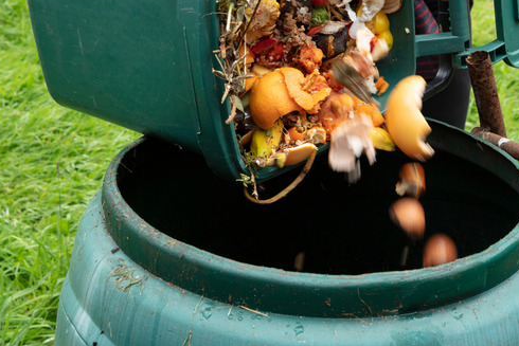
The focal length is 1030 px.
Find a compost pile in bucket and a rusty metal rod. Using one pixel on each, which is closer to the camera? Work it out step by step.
Compost pile in bucket: at (306, 46), depth ≈ 110.7 cm
Rusty metal rod: at (485, 92), depth ≈ 125.8 cm
Comparison: 110.7 < 125.8
Closer to the camera: compost pile in bucket
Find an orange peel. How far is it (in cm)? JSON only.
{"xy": [409, 119], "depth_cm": 108.5}
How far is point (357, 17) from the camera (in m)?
1.16
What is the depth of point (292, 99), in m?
1.05
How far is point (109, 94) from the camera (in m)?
1.07
